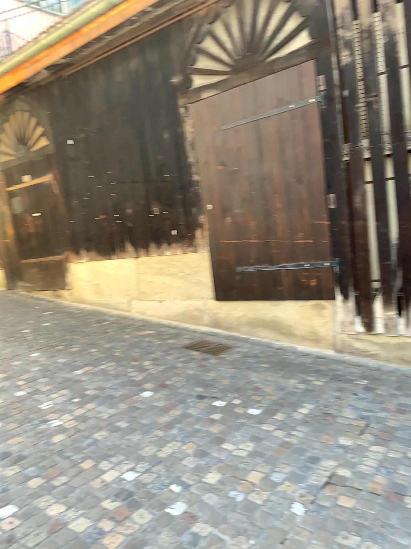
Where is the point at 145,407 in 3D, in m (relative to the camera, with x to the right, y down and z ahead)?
(-0.47, 1.05, 3.55)

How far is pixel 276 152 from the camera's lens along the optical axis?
15.5ft

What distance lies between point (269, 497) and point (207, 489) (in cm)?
34

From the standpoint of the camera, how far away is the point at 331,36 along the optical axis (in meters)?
4.21

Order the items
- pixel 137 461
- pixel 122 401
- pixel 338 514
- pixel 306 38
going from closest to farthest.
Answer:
pixel 338 514 → pixel 137 461 → pixel 122 401 → pixel 306 38

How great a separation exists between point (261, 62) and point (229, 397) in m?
3.34

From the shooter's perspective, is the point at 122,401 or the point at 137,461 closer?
the point at 137,461

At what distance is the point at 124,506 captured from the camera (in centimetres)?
241

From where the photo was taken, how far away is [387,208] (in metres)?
4.15

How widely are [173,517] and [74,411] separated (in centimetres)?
146

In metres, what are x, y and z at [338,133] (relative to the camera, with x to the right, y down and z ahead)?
(1.24, -1.32, 4.30)

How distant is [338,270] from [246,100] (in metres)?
2.04

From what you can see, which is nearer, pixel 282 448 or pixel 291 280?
pixel 282 448

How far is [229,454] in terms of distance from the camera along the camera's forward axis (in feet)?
9.46

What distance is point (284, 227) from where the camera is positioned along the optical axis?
4793 mm

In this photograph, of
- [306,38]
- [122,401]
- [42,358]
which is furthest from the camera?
[42,358]

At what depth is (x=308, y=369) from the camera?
14.0 feet

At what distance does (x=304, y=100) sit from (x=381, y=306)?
2.12 m

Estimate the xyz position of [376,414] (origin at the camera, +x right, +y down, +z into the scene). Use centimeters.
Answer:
(125, 103, 334)

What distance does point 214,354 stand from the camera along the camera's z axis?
477 cm

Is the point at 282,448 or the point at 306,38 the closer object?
the point at 282,448

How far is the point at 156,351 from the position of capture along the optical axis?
4836mm

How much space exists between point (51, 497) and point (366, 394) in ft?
8.02
